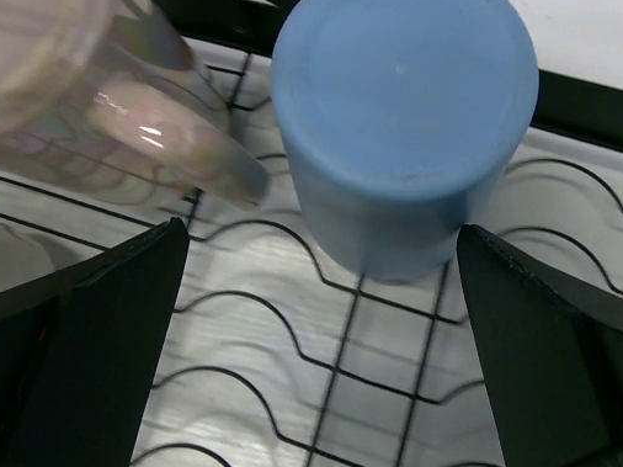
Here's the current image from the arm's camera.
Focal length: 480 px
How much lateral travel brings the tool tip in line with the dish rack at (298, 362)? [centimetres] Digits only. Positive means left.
1.5
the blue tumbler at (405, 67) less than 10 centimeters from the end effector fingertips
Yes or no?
yes
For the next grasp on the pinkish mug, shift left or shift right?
left
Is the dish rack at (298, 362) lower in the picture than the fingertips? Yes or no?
yes
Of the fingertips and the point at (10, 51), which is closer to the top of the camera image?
the point at (10, 51)
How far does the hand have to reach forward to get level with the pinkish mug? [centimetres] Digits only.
3.3
